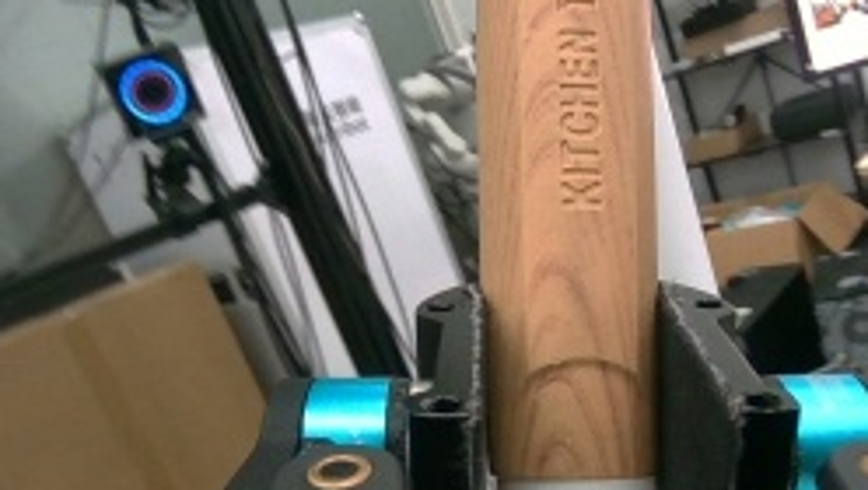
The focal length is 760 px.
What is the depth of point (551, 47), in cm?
9.9
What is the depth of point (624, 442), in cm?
9.6
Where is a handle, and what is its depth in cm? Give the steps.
Location: (565, 8)
Opposite edges: (481, 208), (652, 208)
Size in the image = 652 − 481 = 171 px
Actual size ≈ 2.3 cm
Distance from the camera = focal length × actual size ÷ size in the image = 760 × 2.3 ÷ 171 = 10.2 cm
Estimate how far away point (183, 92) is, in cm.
118.7
